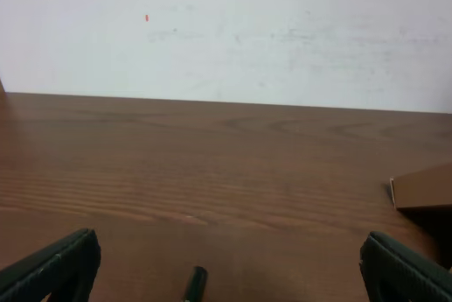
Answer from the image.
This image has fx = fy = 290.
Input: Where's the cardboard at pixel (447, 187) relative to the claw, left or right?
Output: Right.
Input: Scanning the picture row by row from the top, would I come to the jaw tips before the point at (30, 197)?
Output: No.
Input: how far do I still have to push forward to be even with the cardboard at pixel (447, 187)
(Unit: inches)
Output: Roughly 6.3 inches.
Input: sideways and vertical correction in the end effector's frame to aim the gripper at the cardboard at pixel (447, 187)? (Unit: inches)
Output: Right: 8.4 inches, then down: 3.4 inches.
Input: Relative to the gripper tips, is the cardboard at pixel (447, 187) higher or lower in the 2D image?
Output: Higher.
